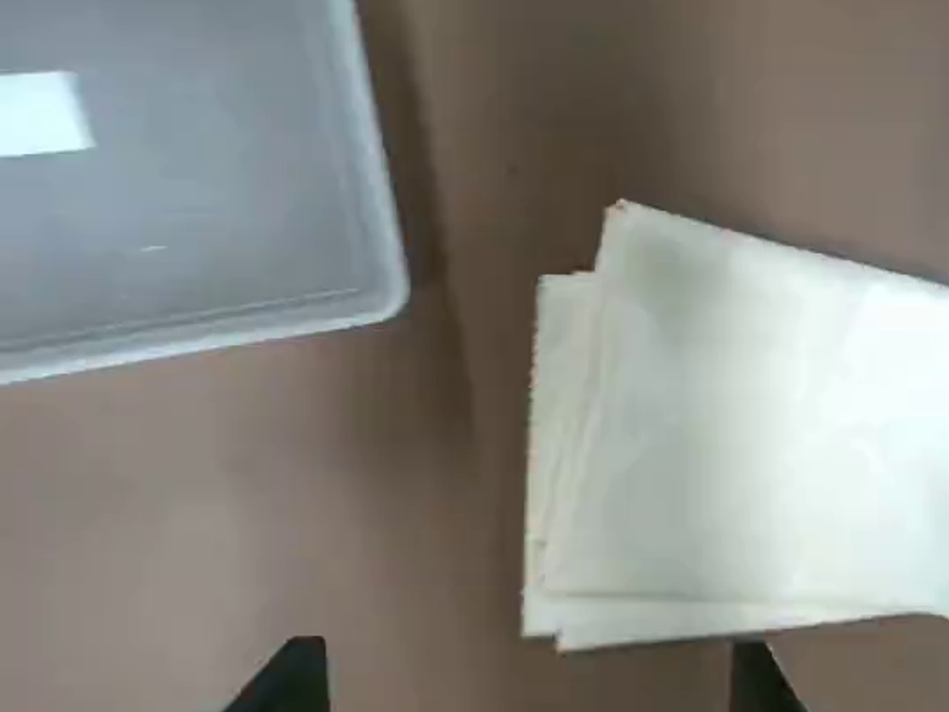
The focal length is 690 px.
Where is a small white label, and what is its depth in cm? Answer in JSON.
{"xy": [41, 110], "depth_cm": 33.7}
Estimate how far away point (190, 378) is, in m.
0.373
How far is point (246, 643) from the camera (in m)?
0.407
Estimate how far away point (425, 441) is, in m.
0.415
